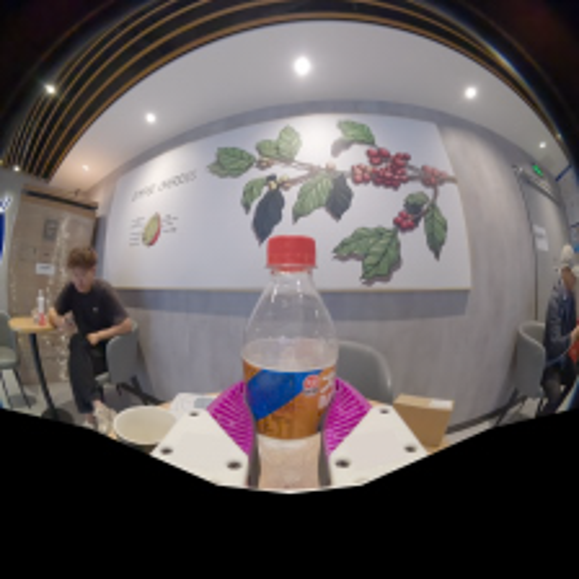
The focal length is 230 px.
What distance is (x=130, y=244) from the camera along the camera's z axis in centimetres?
157.8

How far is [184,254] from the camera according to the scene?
1.441 meters

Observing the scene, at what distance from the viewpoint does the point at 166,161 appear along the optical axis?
4.868 feet

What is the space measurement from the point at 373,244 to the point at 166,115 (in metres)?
1.938

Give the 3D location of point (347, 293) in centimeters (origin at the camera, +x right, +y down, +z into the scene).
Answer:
(32.5, 2.6, 124.9)

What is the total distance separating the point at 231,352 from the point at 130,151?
2266 mm

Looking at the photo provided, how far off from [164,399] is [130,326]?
73.0cm

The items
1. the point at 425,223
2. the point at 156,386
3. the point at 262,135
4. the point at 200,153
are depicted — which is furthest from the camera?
the point at 156,386

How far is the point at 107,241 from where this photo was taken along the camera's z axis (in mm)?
1672

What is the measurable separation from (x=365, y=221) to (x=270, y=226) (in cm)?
55.7

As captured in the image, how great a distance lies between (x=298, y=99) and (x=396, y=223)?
3.844 ft

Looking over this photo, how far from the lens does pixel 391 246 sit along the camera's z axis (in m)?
1.163

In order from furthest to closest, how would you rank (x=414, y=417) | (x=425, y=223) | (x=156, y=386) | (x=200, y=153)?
(x=156, y=386), (x=200, y=153), (x=425, y=223), (x=414, y=417)

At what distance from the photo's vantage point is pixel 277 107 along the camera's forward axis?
1271mm

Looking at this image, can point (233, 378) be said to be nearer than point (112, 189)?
Yes

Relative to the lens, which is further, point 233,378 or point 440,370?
point 233,378

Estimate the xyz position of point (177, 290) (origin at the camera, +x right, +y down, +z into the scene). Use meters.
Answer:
(-0.809, 0.015, 1.485)

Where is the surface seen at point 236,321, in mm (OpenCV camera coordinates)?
(-336, 208, 1391)

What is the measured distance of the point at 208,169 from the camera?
138.9cm

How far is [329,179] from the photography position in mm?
1220

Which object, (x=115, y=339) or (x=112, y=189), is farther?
(x=112, y=189)

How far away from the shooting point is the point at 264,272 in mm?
1320

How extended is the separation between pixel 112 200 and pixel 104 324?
1374 millimetres
